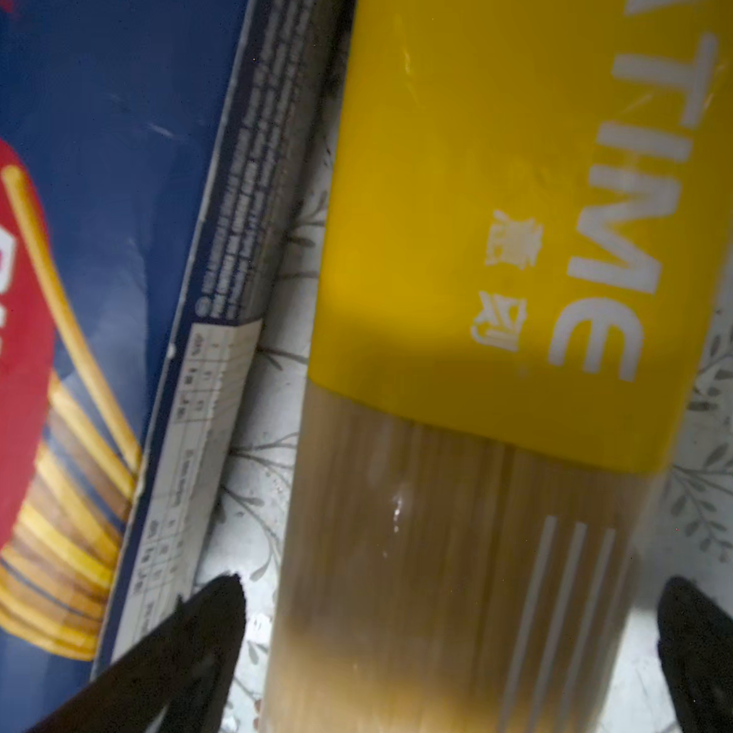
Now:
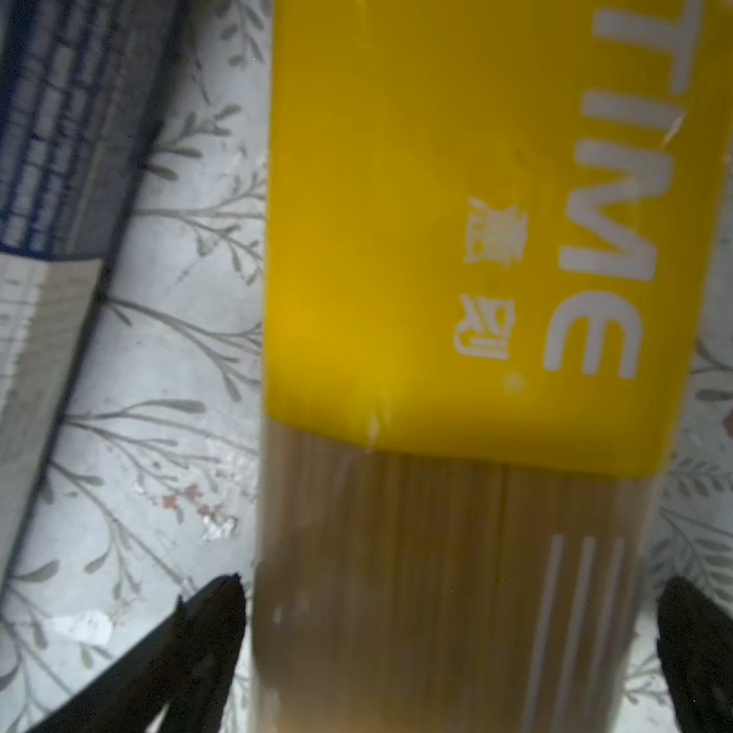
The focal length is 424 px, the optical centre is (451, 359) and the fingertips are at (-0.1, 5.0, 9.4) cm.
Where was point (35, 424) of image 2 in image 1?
[218, 456]
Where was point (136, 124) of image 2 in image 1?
[288, 208]
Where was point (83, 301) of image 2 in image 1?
[251, 354]
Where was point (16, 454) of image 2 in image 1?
[207, 481]
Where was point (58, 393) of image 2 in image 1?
[231, 431]
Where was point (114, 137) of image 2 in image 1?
[276, 222]
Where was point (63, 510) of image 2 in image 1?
[233, 528]
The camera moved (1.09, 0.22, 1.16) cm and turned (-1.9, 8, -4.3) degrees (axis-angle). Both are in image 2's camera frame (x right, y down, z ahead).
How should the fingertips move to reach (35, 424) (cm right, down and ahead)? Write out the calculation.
Same point in image 1: (218, 456)
Lens distortion: small
Corrected for the turn = (218, 456) rotated by (1.9, -8, 4.3) degrees = (129, 428)
Parallax in x = 129 - 35 = 94 px
Pixels from centre = 129 - 451 = -322 px
Depth = (focal length * move right - pixels from centre * move ahead) / parallax = (424 * 1.09 - (-322) * 1.16) / 94 = (462.16 - (-373.52)) / 94 = 835.68 / 94 = 8.9 cm
Right of the camera = (x - centre x) * depth / focal length = (35 - 451) * 8.9 / 424 = -8.7 cm
Down from the camera = (y - centre y) * depth / focal length = (424 - 359) * 8.9 / 424 = 1.4 cm
From the fingertips = (right, down, depth) - fingertips = (-8.7, 1.4, 8.9) - (-0.1, 5.0, 9.4) = (-8.6, -3.6, -0.5) cm
Would closing now pinch that exact spot? no
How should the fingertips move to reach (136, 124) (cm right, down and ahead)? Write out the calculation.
Same point in image 1: (288, 208)
Lens distortion: small
Corrected for the turn = (288, 208) rotated by (1.9, -8, 4.3) degrees = (227, 166)
Parallax in x = 227 - 136 = 91 px
Pixels from centre = 227 - 451 = -224 px
Depth = (focal length * move right - pixels from centre * move ahead) / parallax = (424 * 1.09 - (-224) * 1.16) / 91 = (462.16 - (-259.84)) / 91 = 722 / 91 = 7.9 cm
Right of the camera: about -5.9 cm
Down from the camera: about -4.1 cm
From the fingertips = (right, down, depth) - fingertips = (-5.9, -4.1, 7.9) - (-0.1, 5.0, 9.4) = (-5.8, -9.1, -1.5) cm
Would closing now pinch that exact spot? no
